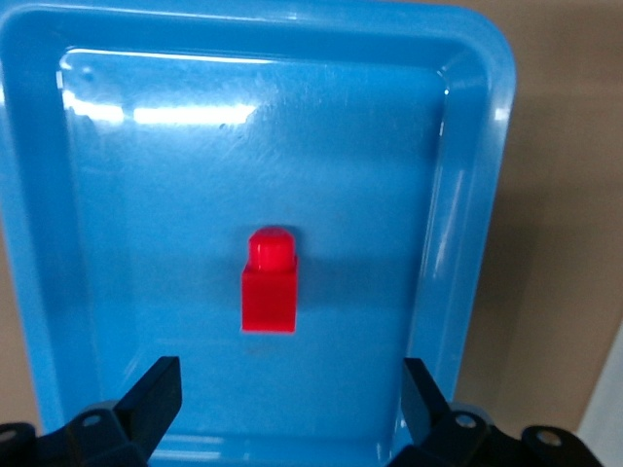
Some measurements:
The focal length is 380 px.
| the red block measured width | 1.2 inches |
| object length the red block | 2.4 inches |
| estimated 3D distance, the blue tray located at (x=467, y=195) to the red block located at (x=270, y=282) | 4.7 inches |
